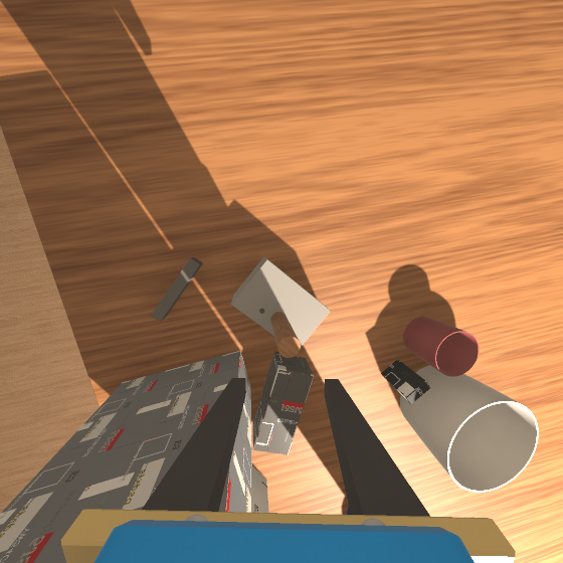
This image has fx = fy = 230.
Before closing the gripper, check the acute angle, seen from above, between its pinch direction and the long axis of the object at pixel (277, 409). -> 74°
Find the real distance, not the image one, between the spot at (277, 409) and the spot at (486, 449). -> 27.5 cm
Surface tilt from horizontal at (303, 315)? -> 0°
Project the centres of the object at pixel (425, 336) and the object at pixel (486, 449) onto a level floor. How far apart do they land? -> 9.9 cm
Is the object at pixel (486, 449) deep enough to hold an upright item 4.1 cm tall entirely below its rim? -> yep
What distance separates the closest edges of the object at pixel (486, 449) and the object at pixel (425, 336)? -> 1.7 cm
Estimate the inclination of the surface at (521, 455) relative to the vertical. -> 2°
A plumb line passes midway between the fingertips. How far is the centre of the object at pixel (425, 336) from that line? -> 22.1 cm
